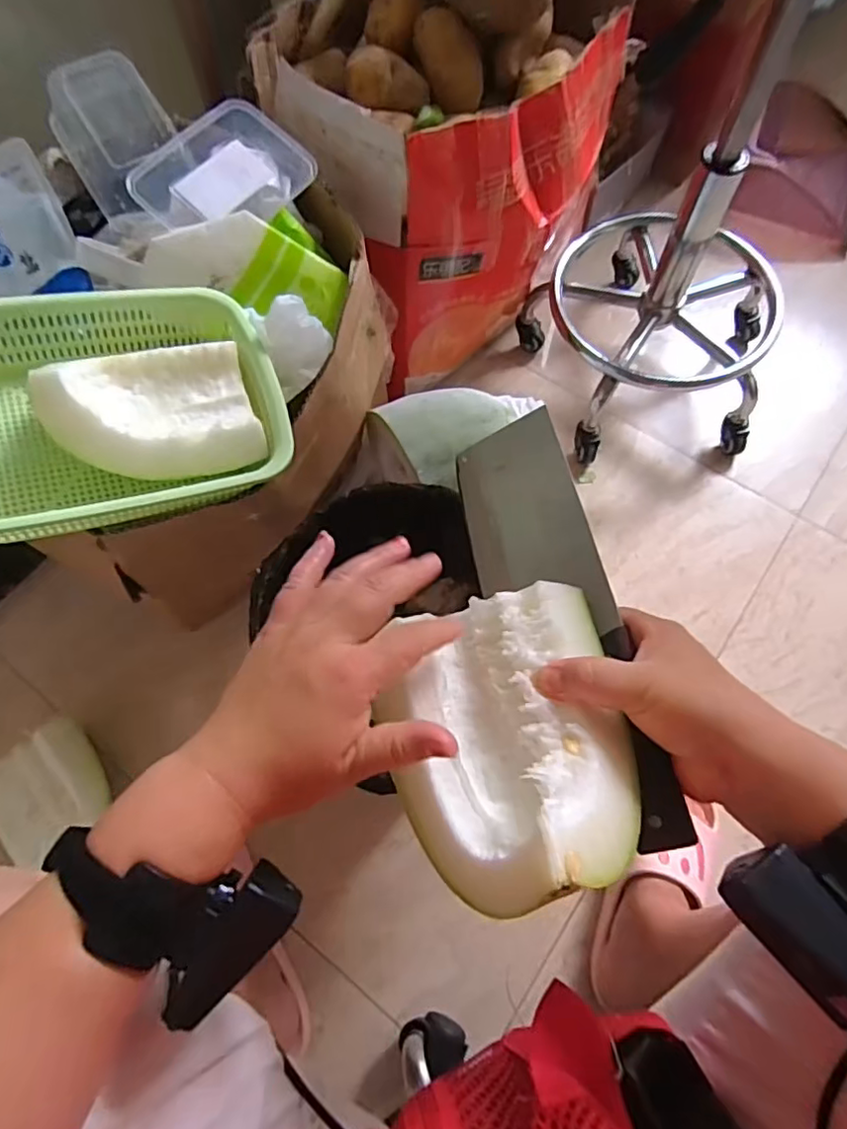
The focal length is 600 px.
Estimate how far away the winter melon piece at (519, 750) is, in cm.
31.2
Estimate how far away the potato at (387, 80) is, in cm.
69.0
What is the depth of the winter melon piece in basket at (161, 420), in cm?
50.9
